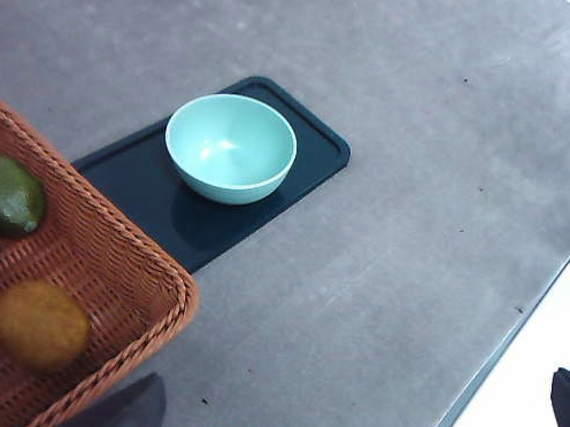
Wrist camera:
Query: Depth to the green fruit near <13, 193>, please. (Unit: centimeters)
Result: Maybe 41.2cm.
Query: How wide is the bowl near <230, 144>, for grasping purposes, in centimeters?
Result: Probably around 12.0cm.
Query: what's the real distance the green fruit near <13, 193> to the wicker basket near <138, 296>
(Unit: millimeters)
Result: Looks like 124mm.
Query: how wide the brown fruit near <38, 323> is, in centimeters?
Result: 6.7cm
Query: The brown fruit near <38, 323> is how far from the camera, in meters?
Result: Approximately 0.368m.
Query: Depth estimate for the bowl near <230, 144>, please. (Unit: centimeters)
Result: I'd estimate 55.6cm.
